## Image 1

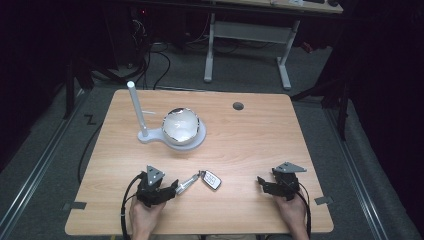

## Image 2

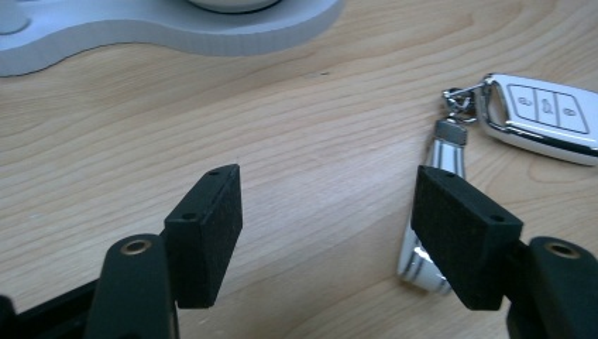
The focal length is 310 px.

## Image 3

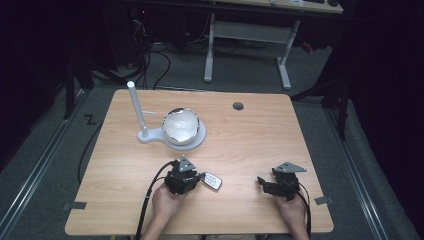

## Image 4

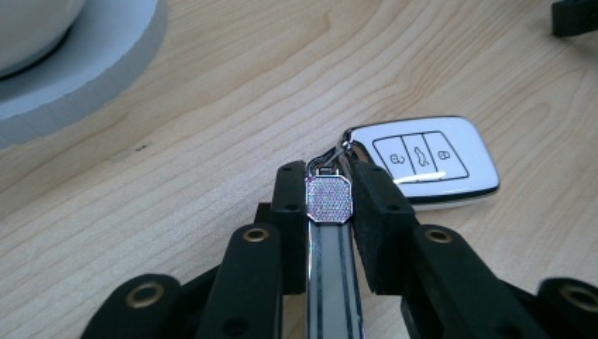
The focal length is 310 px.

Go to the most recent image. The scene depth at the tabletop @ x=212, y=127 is 5.8 inches.
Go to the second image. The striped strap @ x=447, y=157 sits 5.6 inches from the camera.
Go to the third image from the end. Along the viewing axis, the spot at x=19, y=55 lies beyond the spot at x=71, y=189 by 1.2 inches.
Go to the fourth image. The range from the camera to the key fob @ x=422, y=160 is 5.0 inches.
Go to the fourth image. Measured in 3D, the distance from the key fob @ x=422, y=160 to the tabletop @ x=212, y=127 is 3.8 inches.
